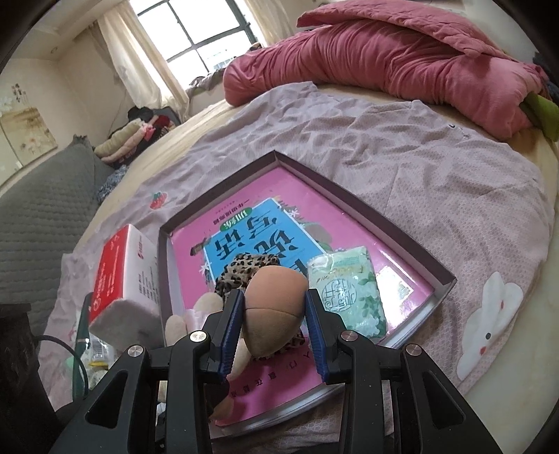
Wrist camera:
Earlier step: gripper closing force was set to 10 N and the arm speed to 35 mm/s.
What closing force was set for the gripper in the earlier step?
The gripper's closing force was set to 10 N.

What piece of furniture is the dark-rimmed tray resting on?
A bed

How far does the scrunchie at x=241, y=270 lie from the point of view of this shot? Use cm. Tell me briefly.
Maybe 19.5 centimeters.

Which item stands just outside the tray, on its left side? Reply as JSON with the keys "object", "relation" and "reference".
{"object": "red and white box", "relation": "next to", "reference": "tray"}

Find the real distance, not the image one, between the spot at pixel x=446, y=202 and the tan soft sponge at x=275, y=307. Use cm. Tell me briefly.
It's about 20.7 centimeters.

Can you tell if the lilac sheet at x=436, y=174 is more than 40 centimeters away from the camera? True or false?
false

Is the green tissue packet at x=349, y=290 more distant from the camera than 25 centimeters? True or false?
false

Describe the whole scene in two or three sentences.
A black two-fingered gripper reaches over a pink-based tray on a bed with a greyish-lilac sheet, with a brown rounded object at its fingertips. The tray also holds a blue printed card, a green and clear packet, a leopard-print fabric piece and a pale soft toy. A bunched reddish-pink quilt lies behind, and a window with light curtains is in the background.

